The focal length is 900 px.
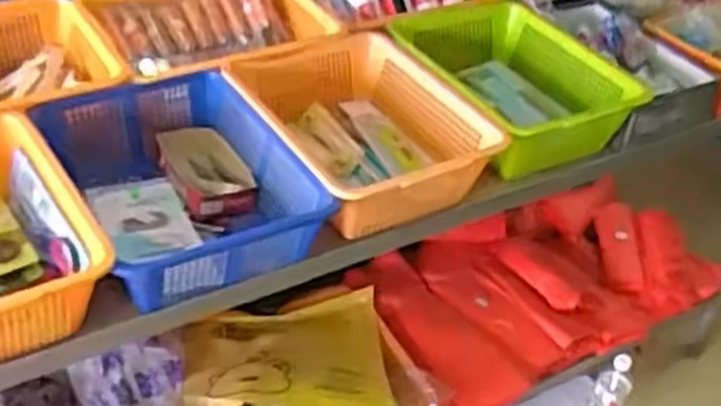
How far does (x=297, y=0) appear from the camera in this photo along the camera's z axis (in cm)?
147.1

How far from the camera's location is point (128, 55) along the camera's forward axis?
1.531 meters

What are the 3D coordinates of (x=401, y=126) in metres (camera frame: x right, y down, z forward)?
(0.064, -0.119, 1.392)

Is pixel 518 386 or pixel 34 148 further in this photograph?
pixel 518 386

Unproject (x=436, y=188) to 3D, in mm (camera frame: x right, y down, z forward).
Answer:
(100, -20, 1182)

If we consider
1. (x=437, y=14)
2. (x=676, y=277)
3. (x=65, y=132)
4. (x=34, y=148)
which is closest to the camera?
(x=34, y=148)

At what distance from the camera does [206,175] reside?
128.7 centimetres

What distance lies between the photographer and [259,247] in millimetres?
1064

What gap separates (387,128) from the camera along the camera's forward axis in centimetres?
141.6

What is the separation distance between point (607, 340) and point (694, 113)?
21.98 inches

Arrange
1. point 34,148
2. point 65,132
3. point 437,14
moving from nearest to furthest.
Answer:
point 34,148 < point 65,132 < point 437,14

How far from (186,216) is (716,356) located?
1971 millimetres

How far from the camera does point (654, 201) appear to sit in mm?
2071

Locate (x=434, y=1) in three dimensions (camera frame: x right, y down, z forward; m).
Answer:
(0.134, -0.361, 1.607)

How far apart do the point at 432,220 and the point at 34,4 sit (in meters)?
0.718

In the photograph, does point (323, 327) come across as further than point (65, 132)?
Yes

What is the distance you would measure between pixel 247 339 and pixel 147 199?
51.7 cm

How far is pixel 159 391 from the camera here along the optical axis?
1.508 metres

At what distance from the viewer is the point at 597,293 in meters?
1.881

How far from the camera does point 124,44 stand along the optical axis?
151.8 cm

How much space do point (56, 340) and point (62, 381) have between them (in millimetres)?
594

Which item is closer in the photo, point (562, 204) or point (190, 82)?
point (190, 82)

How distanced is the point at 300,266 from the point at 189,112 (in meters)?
0.326
